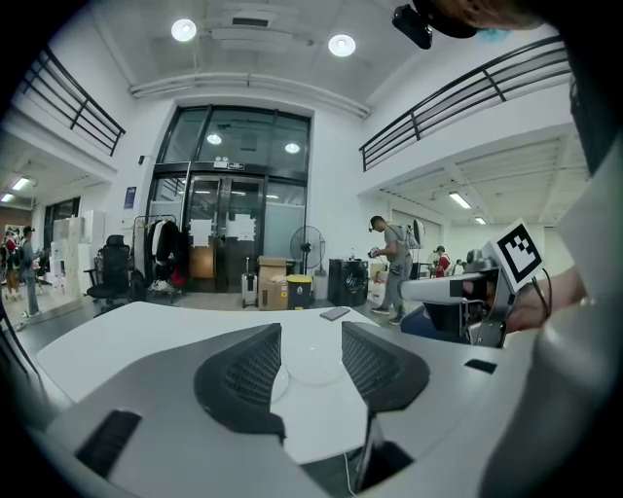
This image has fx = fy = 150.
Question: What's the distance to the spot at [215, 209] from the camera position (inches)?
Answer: 106.0 inches

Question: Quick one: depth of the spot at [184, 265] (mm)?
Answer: 2281 millimeters

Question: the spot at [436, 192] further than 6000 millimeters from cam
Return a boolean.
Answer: false

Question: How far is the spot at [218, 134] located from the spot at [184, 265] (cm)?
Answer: 311.6 centimeters

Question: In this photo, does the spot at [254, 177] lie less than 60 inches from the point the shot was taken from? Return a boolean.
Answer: false

